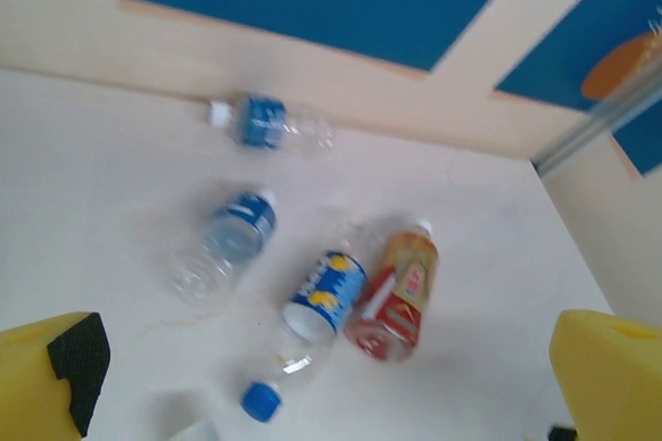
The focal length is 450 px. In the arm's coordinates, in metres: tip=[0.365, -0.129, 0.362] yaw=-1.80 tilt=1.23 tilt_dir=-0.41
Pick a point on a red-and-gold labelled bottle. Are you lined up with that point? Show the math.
Red-and-gold labelled bottle: pixel (383, 326)
Spot straight below the gripper: below the image
Offset right in the image ≈ 0.197 m
Offset up in the image ≈ 0.143 m
Image right, in the arm's axes = (cos(yaw), sin(yaw)) = (cos(-1.80), sin(-1.80)) = (-0.227, -0.974)
Image up, in the arm's axes = (-sin(yaw), cos(yaw)) = (0.974, -0.227)
Move = offset right * image right + offset up * image up = 0.197 * (-0.227, -0.974) + 0.143 * (0.974, -0.227) = (0.095, -0.224) m
Target = tip + move = (0.365, -0.129) + (0.095, -0.224) = (0.460, -0.353) m
Distance to move = sqrt(0.095^2 + (-0.224)^2) = 0.243 m
Lined up (within 0.02 m)? 0.243 >= 0.02, so no
